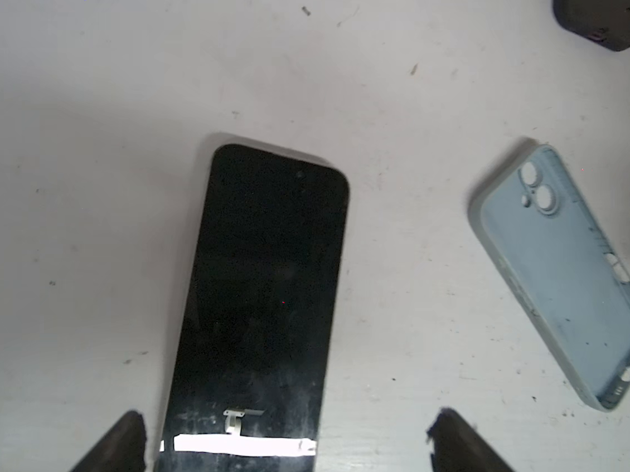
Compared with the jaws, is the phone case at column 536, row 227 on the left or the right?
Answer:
right
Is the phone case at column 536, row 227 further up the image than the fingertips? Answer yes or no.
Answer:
yes
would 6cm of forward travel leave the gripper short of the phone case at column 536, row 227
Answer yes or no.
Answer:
yes
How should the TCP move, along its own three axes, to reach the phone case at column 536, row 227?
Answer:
right: 15.9cm, down: 2.5cm, forward: 14.3cm
